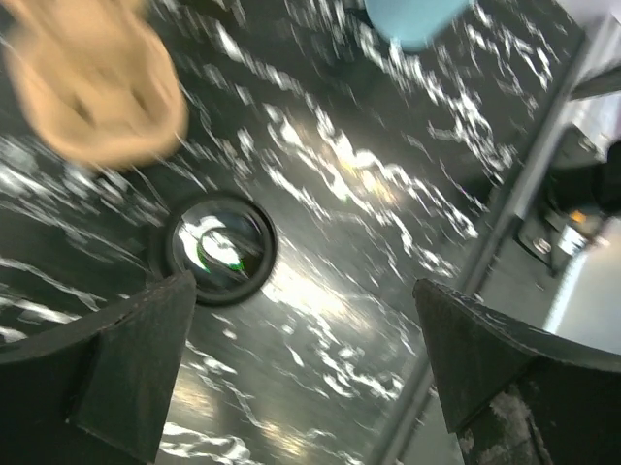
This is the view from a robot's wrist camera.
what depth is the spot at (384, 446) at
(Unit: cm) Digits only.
41.3

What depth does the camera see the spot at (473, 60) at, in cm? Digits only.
48.8

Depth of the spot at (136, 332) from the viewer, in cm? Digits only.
10.0

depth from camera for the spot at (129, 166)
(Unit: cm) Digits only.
34.3

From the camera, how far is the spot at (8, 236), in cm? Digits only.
30.9

